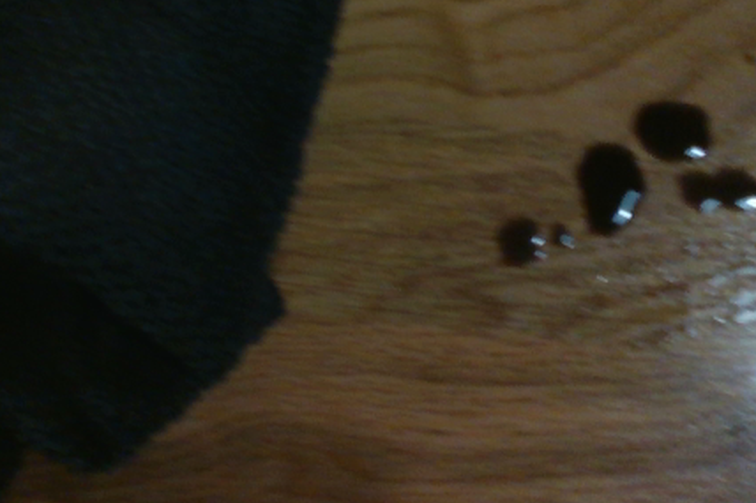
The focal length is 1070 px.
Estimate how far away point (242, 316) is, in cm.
24.0
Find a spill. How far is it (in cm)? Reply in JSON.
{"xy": [612, 184], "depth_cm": 25.8}
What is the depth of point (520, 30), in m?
0.26
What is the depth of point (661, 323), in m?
0.25
